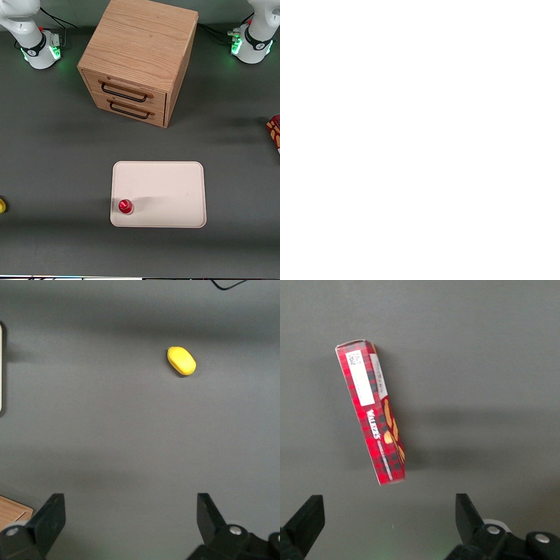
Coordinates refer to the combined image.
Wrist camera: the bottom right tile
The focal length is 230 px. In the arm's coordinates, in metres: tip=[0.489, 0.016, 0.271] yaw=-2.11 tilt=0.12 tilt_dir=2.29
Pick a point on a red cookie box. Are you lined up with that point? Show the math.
Red cookie box: pixel (372, 412)
Spot straight below the gripper: (402, 411)
Error right in the image ≈ -0.038 m
Error up in the image ≈ 0.023 m
Image right, in the arm's axes = (cos(yaw), sin(yaw)) = (cos(-2.11), sin(-2.11)) = (-0.513, -0.858)
Image up, in the arm's axes = (-sin(yaw), cos(yaw)) = (0.858, -0.513)
Move = error right × image right + error up × image up = -0.038 × (-0.513, -0.858) + 0.023 × (0.858, -0.513) = (0.039, 0.021) m
New position = tip + move = (0.489, 0.016) + (0.039, 0.021) = (0.528, 0.037) m
Length of the move = √(0.039² + 0.021²) = 0.044 m
Lined up (within 0.02 m)? 0.044 ≥ 0.02, so no
